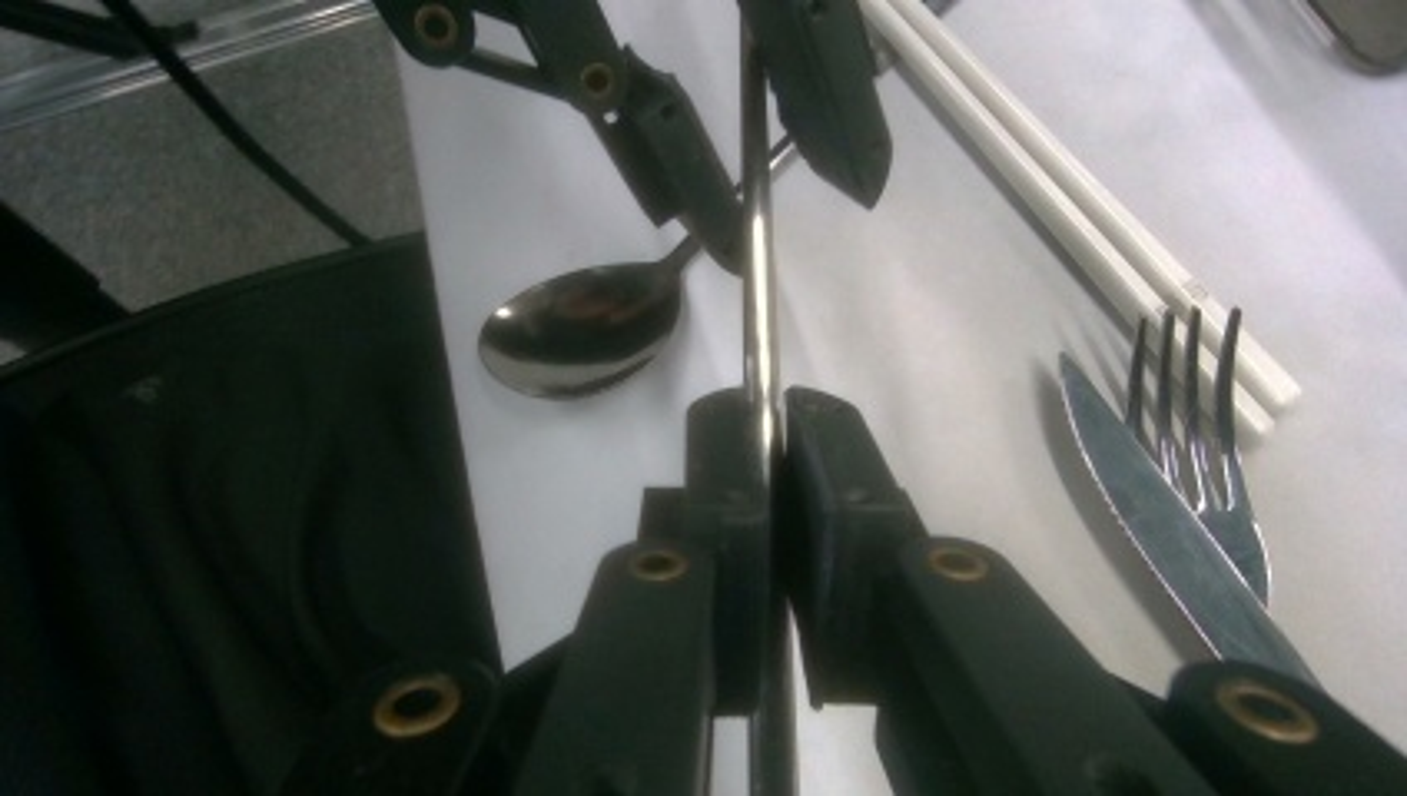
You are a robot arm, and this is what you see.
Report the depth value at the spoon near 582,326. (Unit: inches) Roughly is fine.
6 in or so.
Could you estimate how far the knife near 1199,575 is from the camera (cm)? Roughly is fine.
It's 14 cm away.
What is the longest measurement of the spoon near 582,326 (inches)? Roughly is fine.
Maybe 2 in.
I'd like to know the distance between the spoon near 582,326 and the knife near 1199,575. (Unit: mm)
Estimated: 137 mm.
